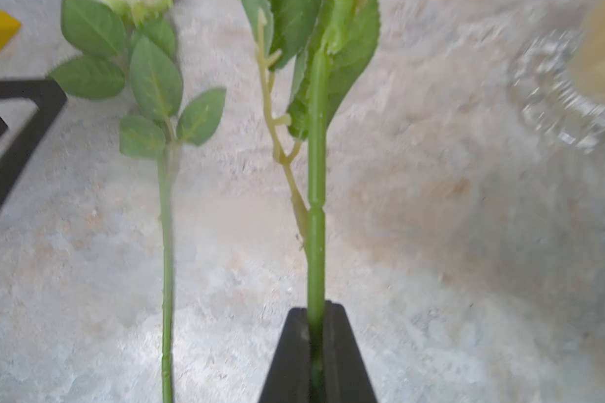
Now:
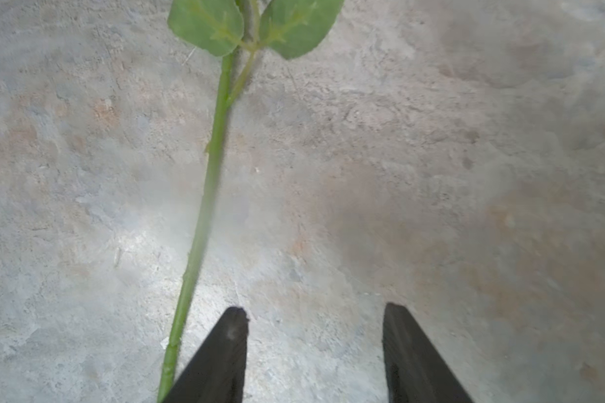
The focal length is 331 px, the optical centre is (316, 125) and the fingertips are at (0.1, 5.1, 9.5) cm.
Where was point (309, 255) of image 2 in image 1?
[242, 265]
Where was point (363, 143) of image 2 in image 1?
[259, 180]
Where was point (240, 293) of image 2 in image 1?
[203, 306]
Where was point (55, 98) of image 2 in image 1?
[61, 221]
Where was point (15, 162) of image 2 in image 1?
[43, 270]
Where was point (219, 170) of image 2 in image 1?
[171, 229]
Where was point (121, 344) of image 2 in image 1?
[132, 369]
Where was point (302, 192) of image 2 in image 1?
[228, 225]
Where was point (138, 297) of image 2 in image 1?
[137, 332]
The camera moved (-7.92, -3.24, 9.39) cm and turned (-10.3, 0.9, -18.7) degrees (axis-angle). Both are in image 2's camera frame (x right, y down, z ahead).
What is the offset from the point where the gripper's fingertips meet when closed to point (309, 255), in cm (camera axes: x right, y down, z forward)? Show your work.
Match in image 1: (242, 265)
Lens distortion: small
Without the rotation = (242, 265) rotated by (10.3, -0.9, 18.7) degrees = (211, 171)
Parallax in x = 211 − 309 = -98 px
Pixels from centre = 211 − 316 = -105 px
Depth = (focal length × move right − pixels from centre × move ahead) ÷ parallax = (331 × (-7.92) − (-105) × 9.39) ÷ (-98) = (-2621.52 − (-985.95)) ÷ (-98) = -1635.57 ÷ (-98) = 16.7 cm
Right of the camera ≈ -0.3 cm
Down from the camera ≈ 6.1 cm
From the fingertips = (right, down, depth) − fingertips = (-0.3, 6.1, 16.7) − (0.1, 5.1, 9.5) = (-0.4, 1.0, 7.2) cm
Between the fingers? no
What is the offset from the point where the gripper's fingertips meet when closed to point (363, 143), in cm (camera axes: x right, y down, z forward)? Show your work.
Match in image 1: (259, 180)
Lens distortion: small
Without the rotation = (259, 180) rotated by (10.3, -0.9, 18.7) degrees = (249, 99)
Parallax in x = 249 − 363 = -114 px
Pixels from centre = 249 − 316 = -67 px
Depth = (focal length × move right − pixels from centre × move ahead) ÷ parallax = (331 × (-7.92) − (-67) × 9.39) ÷ (-114) = (-2621.52 − (-629.13)) ÷ (-114) = -1992.39 ÷ (-114) = 17.5 cm
Right of the camera = (x − centre x) × depth ÷ focal length = (363 − 316) × 17.5 ÷ 331 = 2.5 cm
Down from the camera = (y − centre y) × depth ÷ focal length = (143 − 125) × 17.5 ÷ 331 = 1.0 cm
From the fingertips = (right, down, depth) − fingertips = (2.5, 1.0, 17.5) − (0.1, 5.1, 9.5) = (2.4, -4.1, 8.0) cm
Between the fingers? no
